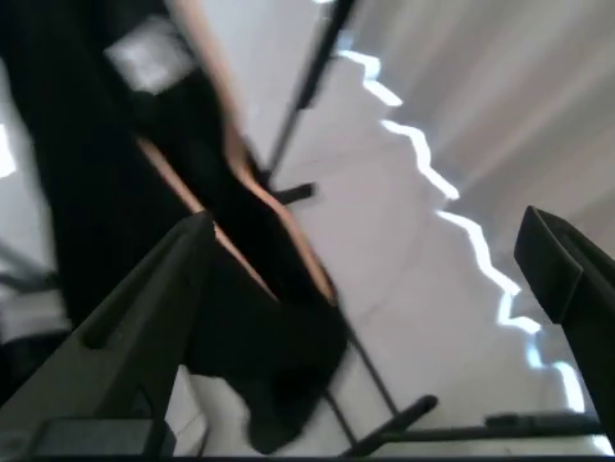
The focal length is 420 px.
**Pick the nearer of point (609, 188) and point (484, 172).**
Point (609, 188)

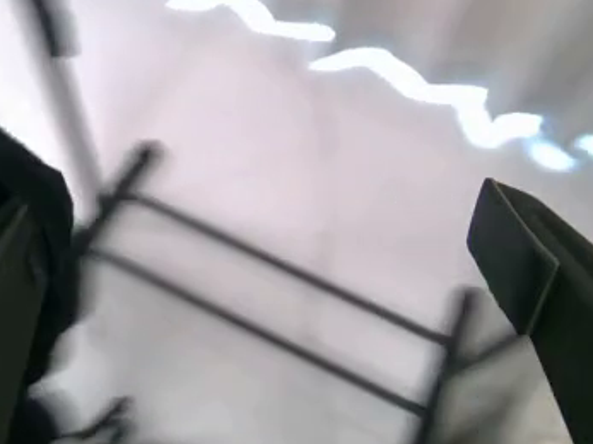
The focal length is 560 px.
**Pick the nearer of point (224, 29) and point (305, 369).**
Point (305, 369)

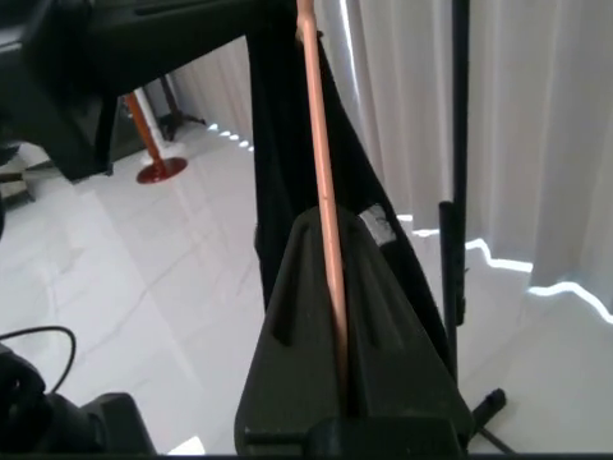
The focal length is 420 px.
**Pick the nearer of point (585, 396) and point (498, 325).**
Point (585, 396)

